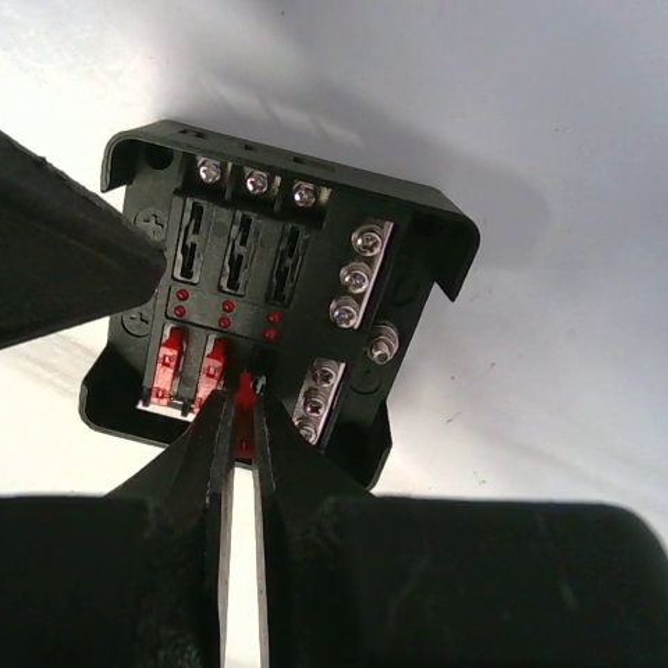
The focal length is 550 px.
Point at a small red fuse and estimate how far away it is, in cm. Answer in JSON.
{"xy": [171, 348], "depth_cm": 15.0}
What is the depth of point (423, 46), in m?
0.14
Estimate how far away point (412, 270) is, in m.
0.15
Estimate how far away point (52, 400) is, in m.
0.21
